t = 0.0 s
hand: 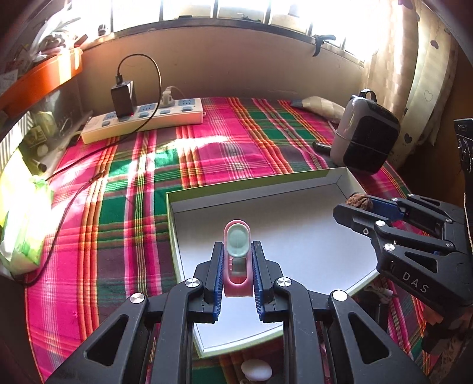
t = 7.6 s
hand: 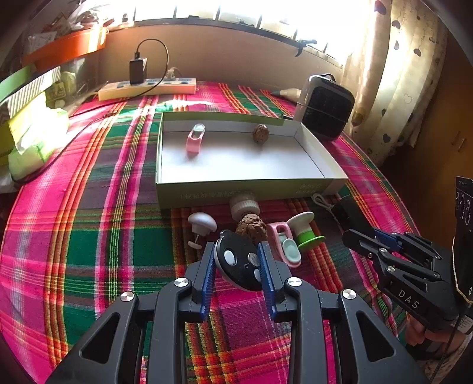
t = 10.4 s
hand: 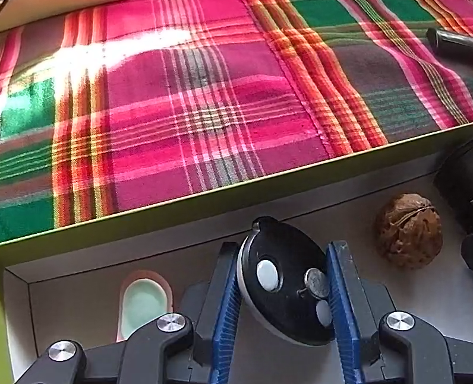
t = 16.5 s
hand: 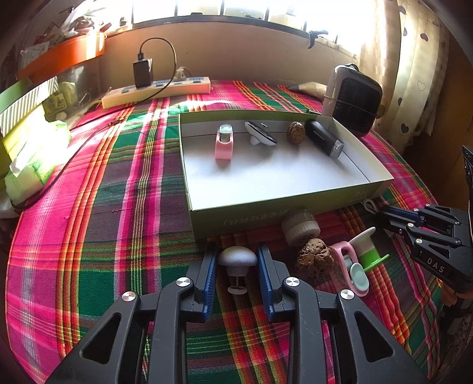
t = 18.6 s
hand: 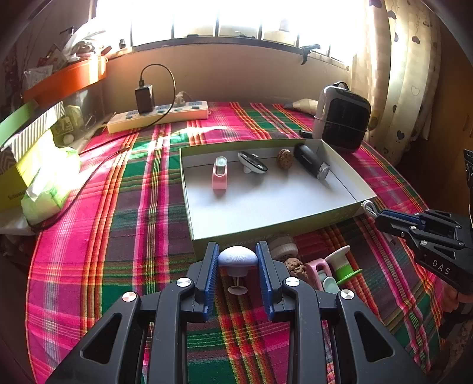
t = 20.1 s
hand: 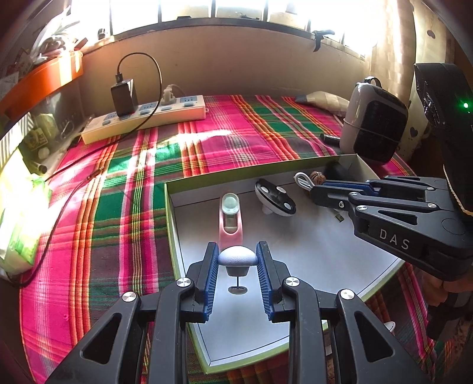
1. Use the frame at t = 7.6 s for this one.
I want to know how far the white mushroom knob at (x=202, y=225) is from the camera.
5.6 inches
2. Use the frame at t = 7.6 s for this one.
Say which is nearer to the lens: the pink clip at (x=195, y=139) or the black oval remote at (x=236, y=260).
the black oval remote
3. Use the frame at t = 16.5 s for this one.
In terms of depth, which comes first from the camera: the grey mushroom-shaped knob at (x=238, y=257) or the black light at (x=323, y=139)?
the grey mushroom-shaped knob
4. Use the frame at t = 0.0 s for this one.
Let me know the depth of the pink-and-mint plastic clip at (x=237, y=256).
4.0 inches
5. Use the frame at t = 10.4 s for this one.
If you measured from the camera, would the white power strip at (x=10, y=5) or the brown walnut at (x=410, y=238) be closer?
the brown walnut
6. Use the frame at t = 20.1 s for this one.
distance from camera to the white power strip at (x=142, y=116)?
10.3 inches
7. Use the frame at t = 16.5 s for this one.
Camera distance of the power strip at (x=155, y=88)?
11.8 inches
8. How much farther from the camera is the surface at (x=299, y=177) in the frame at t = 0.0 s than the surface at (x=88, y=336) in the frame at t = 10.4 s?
3.5 inches
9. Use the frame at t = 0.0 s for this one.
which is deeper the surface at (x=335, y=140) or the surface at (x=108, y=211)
the surface at (x=335, y=140)
